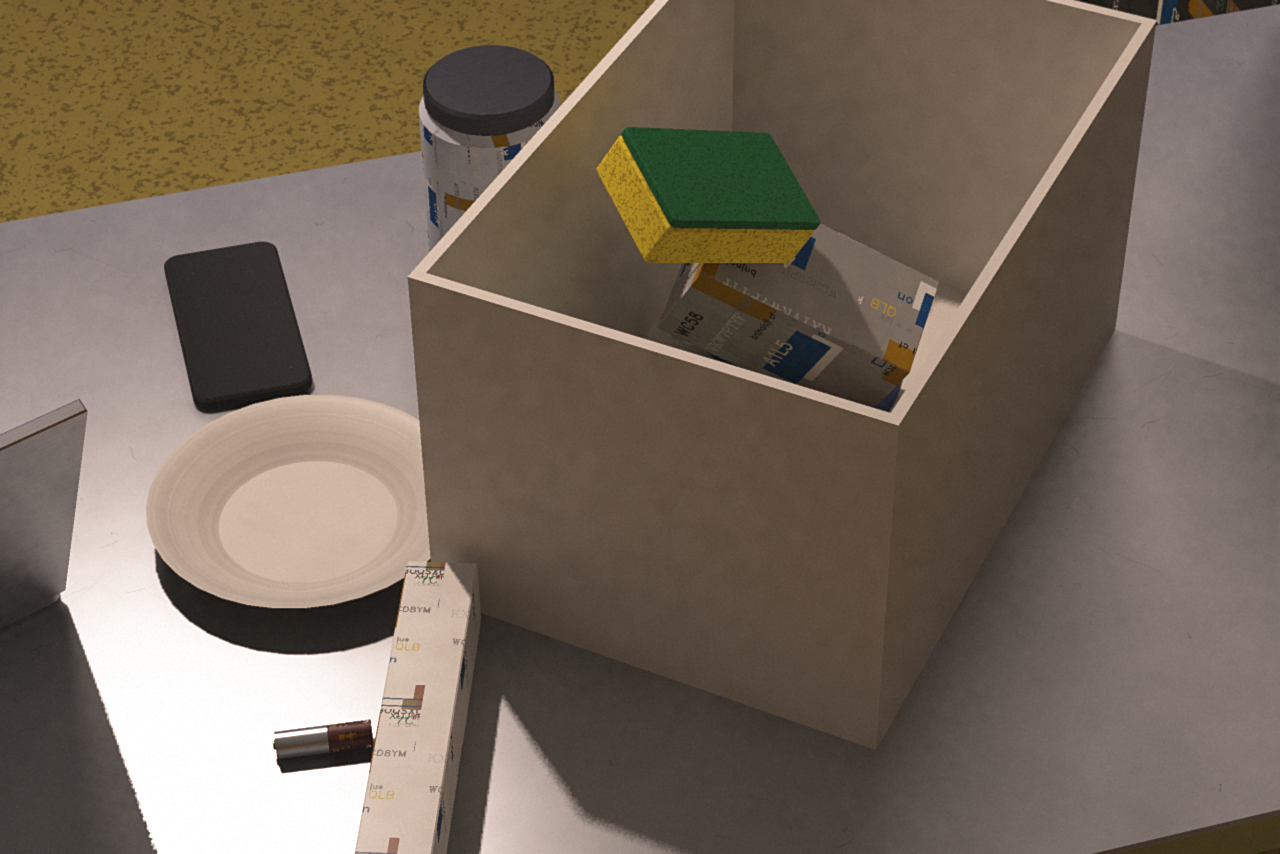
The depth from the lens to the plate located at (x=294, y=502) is 1.55 m.
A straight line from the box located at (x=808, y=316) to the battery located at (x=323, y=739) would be 0.34 m long.
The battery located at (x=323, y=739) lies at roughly 1.40 m from the camera.
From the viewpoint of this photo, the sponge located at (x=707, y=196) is 1.42 m away.
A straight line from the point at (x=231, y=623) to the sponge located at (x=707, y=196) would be 0.35 m long.
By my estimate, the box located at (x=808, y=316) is 1.48 m from the camera.
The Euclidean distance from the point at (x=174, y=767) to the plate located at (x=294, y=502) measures 0.20 m.
